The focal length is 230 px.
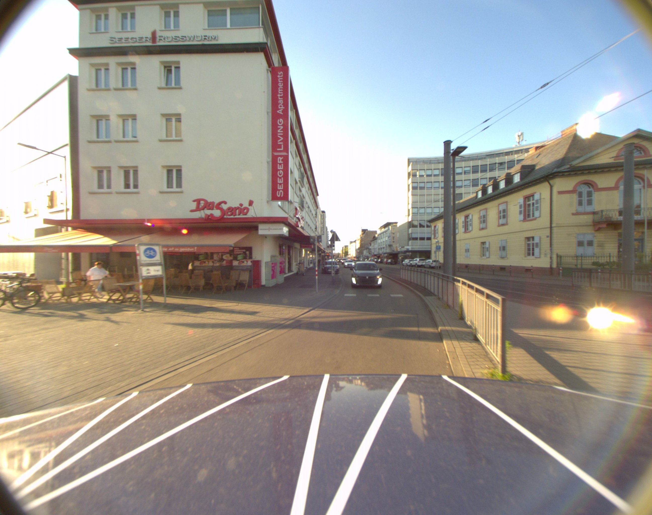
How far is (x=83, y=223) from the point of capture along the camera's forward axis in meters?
11.0

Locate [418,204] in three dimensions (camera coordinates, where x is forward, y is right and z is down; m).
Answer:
(57.79, 23.04, -13.93)

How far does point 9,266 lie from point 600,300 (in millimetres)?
35741

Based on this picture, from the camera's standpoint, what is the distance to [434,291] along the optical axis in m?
8.80

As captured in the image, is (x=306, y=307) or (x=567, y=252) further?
(x=567, y=252)

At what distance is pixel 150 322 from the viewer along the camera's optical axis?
21.0 ft

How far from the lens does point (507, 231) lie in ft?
83.6

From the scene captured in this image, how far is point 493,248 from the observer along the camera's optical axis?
27700 mm

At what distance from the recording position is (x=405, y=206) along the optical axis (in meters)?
61.7

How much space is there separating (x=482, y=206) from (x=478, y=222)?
2.09 metres

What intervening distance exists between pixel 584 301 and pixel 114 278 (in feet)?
65.0

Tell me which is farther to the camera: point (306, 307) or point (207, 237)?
point (207, 237)

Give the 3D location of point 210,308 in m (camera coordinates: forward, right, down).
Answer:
(7.95, -4.05, 1.69)

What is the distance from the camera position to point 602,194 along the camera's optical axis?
18858 millimetres

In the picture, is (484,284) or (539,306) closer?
(539,306)

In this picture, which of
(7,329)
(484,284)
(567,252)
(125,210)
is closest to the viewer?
(7,329)

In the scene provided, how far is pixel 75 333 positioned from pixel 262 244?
7.72 m

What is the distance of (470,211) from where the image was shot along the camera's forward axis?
32469 millimetres

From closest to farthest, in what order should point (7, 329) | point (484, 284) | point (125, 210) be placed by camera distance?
point (7, 329) < point (125, 210) < point (484, 284)

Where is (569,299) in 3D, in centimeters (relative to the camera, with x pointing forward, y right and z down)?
(877, 927, 152)

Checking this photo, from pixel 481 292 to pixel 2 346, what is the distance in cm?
1556

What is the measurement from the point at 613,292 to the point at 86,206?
26621 millimetres

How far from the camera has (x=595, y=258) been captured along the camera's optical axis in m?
19.1
